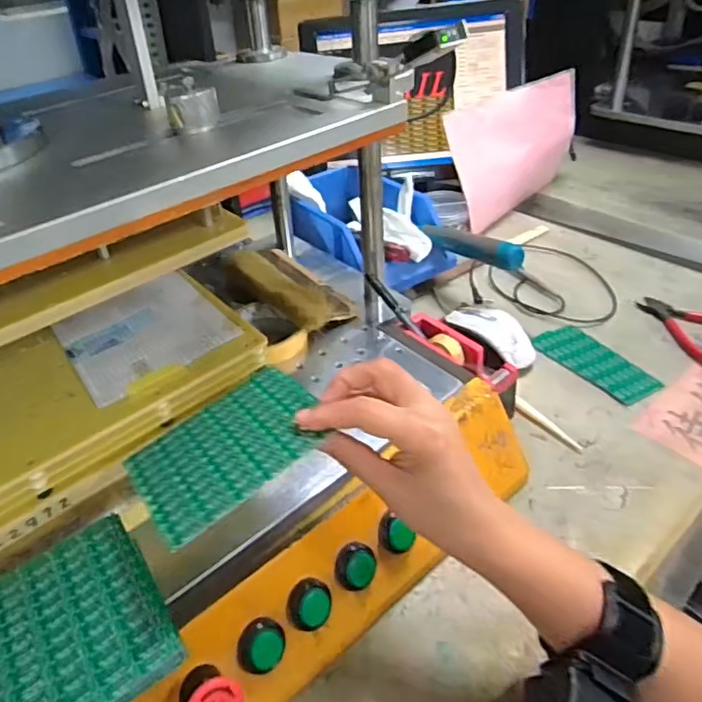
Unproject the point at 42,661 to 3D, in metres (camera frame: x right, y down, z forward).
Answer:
(-0.178, 0.170, 0.335)

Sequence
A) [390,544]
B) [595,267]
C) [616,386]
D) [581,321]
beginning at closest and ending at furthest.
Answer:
[390,544] → [616,386] → [581,321] → [595,267]

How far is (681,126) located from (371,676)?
1.089 metres

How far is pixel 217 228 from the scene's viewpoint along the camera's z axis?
0.399 meters

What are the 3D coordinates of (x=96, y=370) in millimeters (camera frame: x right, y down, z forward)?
(-209, 11, 441)

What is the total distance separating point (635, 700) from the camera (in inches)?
14.42

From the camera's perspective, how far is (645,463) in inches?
22.67

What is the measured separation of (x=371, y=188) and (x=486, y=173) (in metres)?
0.363

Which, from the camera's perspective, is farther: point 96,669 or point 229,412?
point 229,412

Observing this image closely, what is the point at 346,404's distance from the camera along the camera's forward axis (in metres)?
0.351

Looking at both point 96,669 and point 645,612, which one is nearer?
point 96,669

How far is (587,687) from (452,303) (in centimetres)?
49.5

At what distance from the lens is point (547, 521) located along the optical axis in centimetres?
53.8

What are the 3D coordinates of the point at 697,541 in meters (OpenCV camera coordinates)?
(0.283, 0.147, 0.546)

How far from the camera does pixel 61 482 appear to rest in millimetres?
399

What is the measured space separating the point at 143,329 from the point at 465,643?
0.347 metres

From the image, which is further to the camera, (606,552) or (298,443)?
(606,552)

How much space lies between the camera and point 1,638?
0.342 metres

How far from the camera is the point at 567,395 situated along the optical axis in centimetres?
65.1

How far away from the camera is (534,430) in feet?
2.013

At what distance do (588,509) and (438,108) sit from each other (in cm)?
62.2

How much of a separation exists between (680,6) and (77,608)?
1.839 m

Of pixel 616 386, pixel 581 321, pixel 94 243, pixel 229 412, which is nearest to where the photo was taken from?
pixel 94 243
